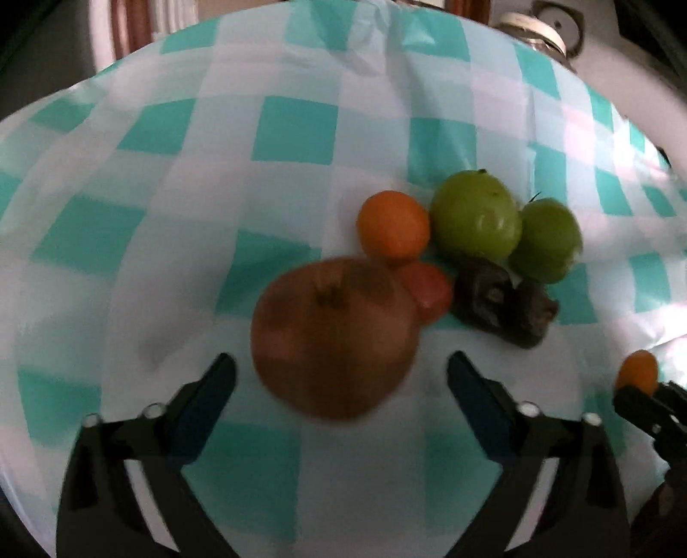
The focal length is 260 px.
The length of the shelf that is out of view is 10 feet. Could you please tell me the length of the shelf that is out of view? The shelf is 10 feet long.
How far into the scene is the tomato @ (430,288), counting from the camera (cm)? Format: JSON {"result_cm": 12.7}
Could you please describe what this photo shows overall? A gripper with two dark fingers is reaching toward a group of fruit-like items, including a large reddish-brown round one, a small orange one, a small red one, two green ones and some dark brown wrinkled pieces. Another small orange item is off to the right, next to a dark mechanical part. Everything is set out on a checked covering in teal and white.
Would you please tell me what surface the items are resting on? They are resting on a teal-and-white checked cloth.
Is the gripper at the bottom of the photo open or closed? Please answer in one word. Open
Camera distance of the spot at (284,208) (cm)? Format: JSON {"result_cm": 16.3}
